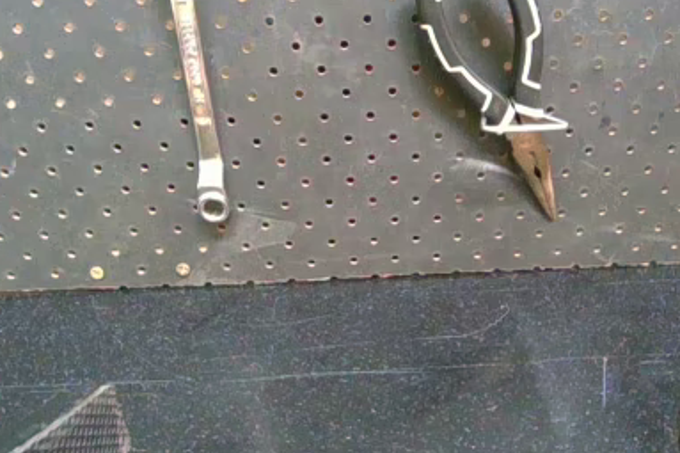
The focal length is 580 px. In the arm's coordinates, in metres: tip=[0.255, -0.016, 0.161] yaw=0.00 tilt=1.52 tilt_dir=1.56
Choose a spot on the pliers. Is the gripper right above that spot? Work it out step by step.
Pliers: pixel (526, 34)
Going straight down, the gripper lands: below the picture
Offset right in the picture ≈ 0.057 m
Offset up in the picture ≈ 0.236 m
Picture right, in the arm's axes = (cos(yaw), sin(yaw)) = (cos(0.00), sin(0.00)) = (1.000, 0.000)
Picture up, in the arm's axes = (-sin(yaw), cos(yaw)) = (0.000, 1.000)
Move = offset right × picture right + offset up × picture up = 0.057 × (1.000, 0.000) + 0.236 × (0.000, 1.000) = (0.057, 0.236) m
Goal = tip + move = (0.255, -0.016) + (0.057, 0.236) = (0.312, 0.220) m
Distance to move = √(0.057² + 0.236²) = 0.243 m
Lined up (within 0.02 m)? 0.243 ≥ 0.02, so no
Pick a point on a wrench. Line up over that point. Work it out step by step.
Wrench: pixel (189, 50)
Going straight down, the gripper lands: below the picture
Offset right in the picture ≈ -0.116 m
Offset up in the picture ≈ 0.225 m
Picture right, in the arm's axes = (cos(yaw), sin(yaw)) = (cos(0.00), sin(0.00)) = (1.000, 0.000)
Picture up, in the arm's axes = (-sin(yaw), cos(yaw)) = (0.000, 1.000)
Move = offset right × picture right + offset up × picture up = -0.116 × (1.000, 0.000) + 0.225 × (0.000, 1.000) = (-0.116, 0.225) m
Goal = tip + move = (0.255, -0.016) + (-0.116, 0.225) = (0.139, 0.209) m
Distance to move = √((-0.116)² + 0.225²) = 0.253 m
Lined up before the move (within 0.02 m)? 0.253 ≥ 0.02, so no
